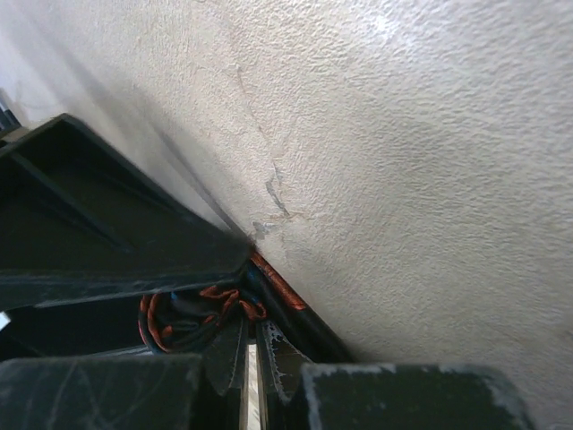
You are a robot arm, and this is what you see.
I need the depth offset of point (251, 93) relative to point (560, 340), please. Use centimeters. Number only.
2.9
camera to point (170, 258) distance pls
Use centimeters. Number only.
12.0
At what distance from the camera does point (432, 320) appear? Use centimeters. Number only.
8.8
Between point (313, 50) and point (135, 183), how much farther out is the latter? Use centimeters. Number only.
5.4
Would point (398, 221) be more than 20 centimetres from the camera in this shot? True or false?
false
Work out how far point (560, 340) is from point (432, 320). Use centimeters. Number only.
2.5
